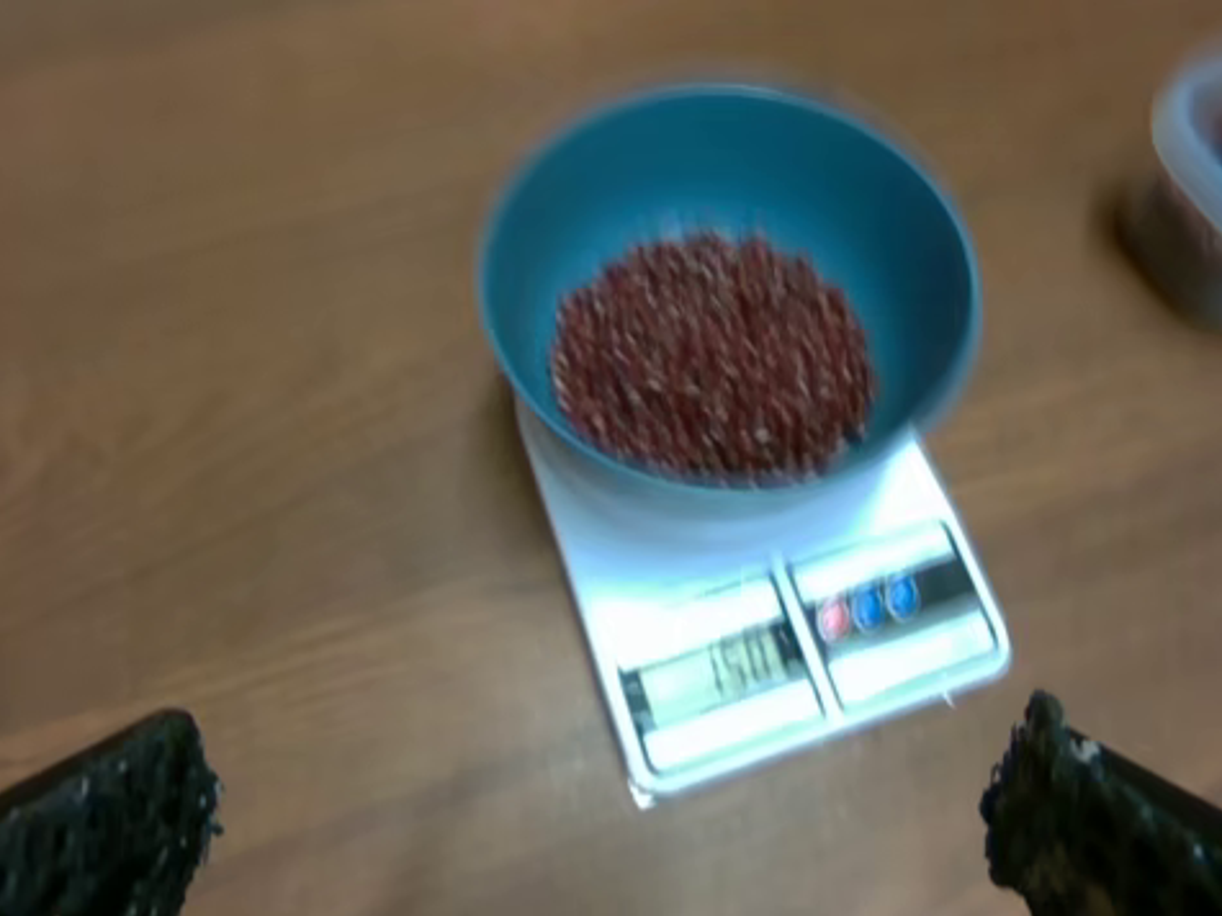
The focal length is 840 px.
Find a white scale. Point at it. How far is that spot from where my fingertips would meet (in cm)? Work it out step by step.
Where the fingertips would meet: pixel (613, 761), depth ≈ 9.5 cm
White scale: pixel (791, 616), depth ≈ 31.5 cm
Ahead = object depth - fingertip depth = 31.5 - 9.5 = 22.0 cm
Right of the fingertips ≈ 6.5 cm
Down from the fingertips ≈ 2.3 cm
Distance = √(ahead² + right² + down²) = √(22.0² + 6.5² + 2.3²) = 23.1 cm
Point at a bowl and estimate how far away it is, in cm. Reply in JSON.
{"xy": [734, 158], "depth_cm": 33.5}
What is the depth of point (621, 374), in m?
0.321
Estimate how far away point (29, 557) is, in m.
0.340
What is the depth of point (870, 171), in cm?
31.2
